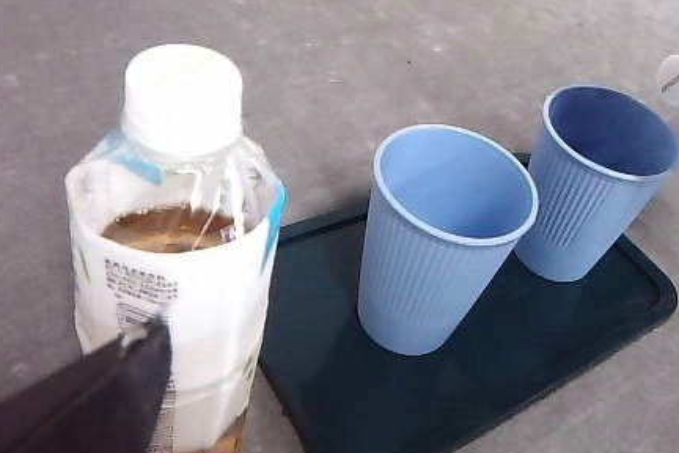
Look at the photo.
### The pale tea bottle located at (x=175, y=274): nearer than 70 millimetres to the end effector's fingertips?
Nope.

